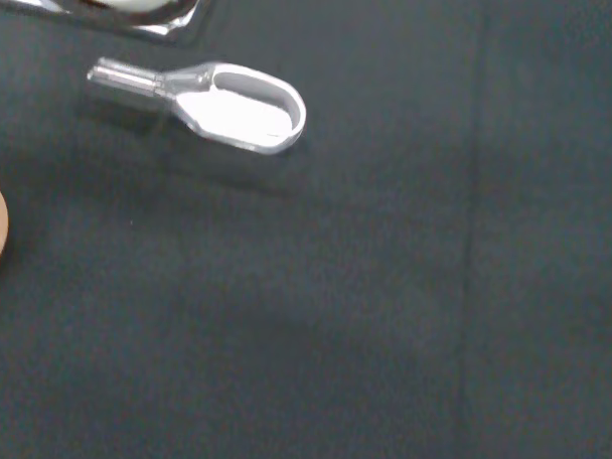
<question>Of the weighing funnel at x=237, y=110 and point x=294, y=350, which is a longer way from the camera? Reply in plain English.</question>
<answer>the weighing funnel at x=237, y=110</answer>
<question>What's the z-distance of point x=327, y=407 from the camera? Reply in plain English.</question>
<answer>237 mm or so.</answer>
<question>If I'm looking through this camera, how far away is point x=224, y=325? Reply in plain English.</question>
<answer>Around 249 mm.</answer>
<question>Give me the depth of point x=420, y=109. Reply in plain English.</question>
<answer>Close to 315 mm.</answer>
